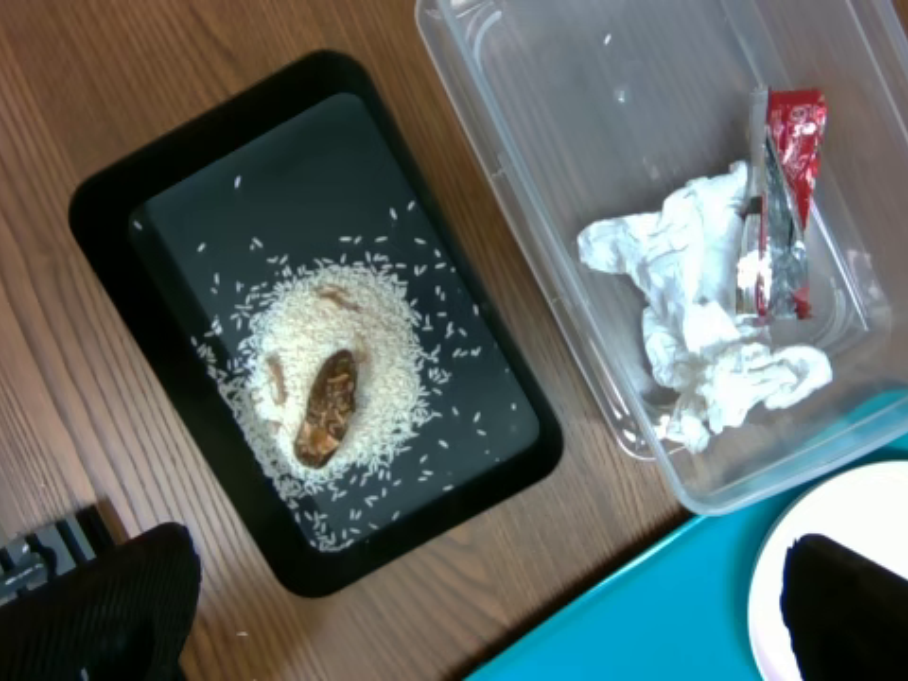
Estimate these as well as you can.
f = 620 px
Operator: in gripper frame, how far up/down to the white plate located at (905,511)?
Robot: down: 19.9 centimetres
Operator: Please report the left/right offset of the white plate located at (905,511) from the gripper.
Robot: right: 26.6 centimetres
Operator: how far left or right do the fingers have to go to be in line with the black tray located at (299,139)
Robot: left: 11.7 centimetres
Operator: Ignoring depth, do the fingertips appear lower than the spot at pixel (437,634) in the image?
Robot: no
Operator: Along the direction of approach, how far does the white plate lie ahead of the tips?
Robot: 23.5 centimetres
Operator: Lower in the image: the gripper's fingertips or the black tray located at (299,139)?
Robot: the gripper's fingertips
